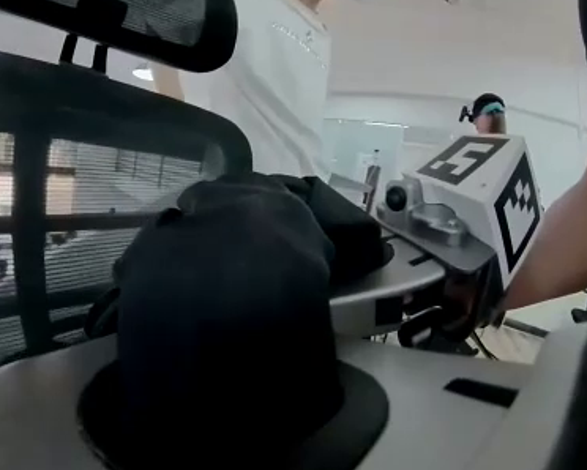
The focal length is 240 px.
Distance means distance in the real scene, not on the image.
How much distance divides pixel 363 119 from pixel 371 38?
2.21m

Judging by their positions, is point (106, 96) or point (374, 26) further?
point (374, 26)

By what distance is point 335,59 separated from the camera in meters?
2.81

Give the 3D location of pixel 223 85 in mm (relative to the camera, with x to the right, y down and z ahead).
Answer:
(-154, -359, 484)

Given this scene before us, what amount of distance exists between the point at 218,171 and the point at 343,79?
3.27m

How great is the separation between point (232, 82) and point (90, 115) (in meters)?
0.39

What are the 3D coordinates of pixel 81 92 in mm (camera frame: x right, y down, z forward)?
(-222, -153, 159)

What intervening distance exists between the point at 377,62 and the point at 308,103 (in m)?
2.89

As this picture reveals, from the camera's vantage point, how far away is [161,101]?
0.24 meters

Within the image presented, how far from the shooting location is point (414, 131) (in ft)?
13.04

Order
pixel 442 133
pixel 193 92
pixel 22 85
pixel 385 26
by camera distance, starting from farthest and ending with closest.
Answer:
pixel 442 133 > pixel 385 26 > pixel 193 92 > pixel 22 85

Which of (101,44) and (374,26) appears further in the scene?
(374,26)

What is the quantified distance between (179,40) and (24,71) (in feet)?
0.66

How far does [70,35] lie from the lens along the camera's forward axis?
0.428 ft

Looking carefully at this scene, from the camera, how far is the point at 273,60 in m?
0.51

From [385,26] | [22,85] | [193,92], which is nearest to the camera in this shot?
[22,85]

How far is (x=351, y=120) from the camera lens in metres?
4.42

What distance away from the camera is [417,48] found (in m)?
2.36

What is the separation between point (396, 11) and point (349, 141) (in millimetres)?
2449

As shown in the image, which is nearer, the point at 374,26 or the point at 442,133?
the point at 374,26

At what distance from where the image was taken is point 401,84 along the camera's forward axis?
2.56 m

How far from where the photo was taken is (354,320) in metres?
0.13

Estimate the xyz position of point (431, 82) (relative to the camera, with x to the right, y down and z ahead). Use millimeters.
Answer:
(1724, -1666, 2417)
